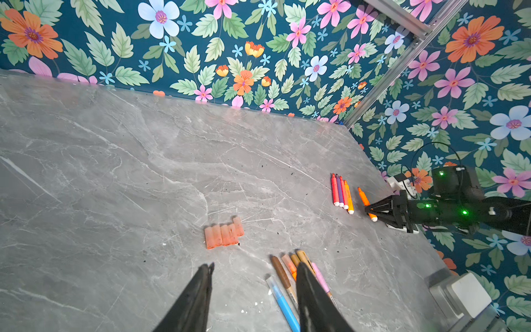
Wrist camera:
Compared with the jaws, is the pen cap located at x=277, y=265 on the left or the right?
Options: right | left
-> right
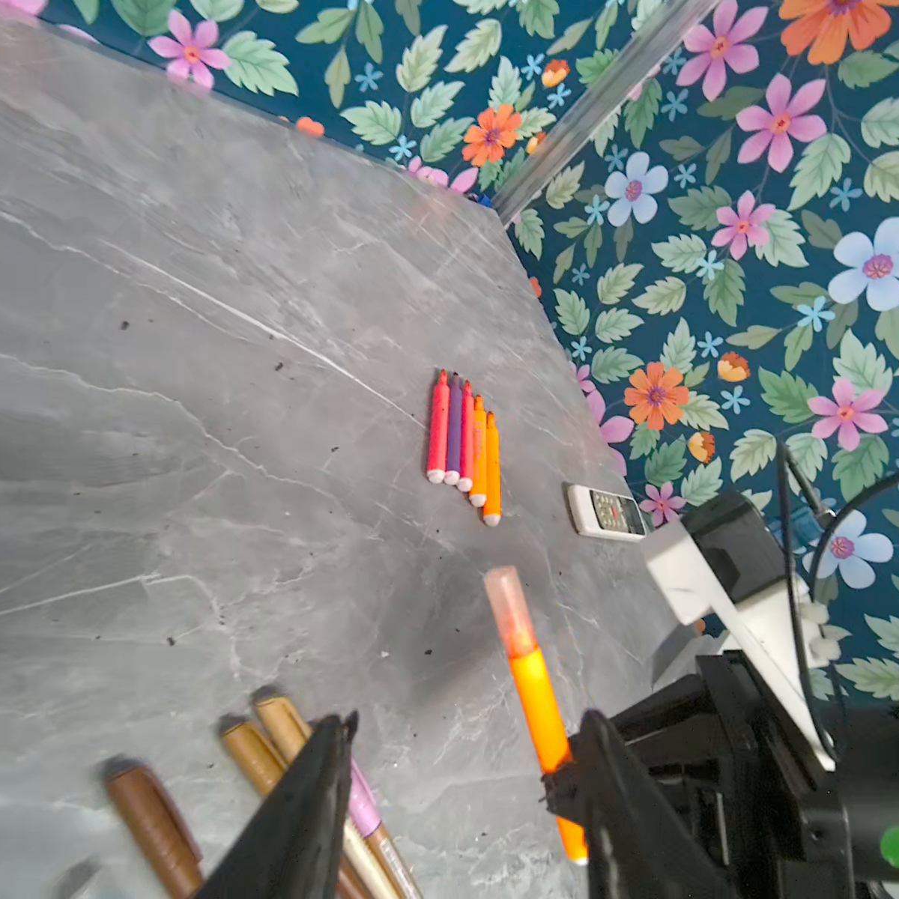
Compared with the jaws, is the pen cap located at x=503, y=582 on the left or the right?
Options: right | left
-> right
